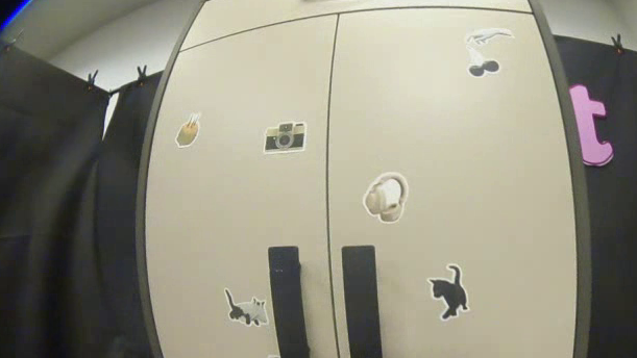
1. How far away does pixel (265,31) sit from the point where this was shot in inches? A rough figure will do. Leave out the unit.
17
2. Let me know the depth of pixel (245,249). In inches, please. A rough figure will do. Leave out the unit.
14
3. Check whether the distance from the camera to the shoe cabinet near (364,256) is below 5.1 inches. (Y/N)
N
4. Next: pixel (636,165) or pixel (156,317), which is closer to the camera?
pixel (156,317)
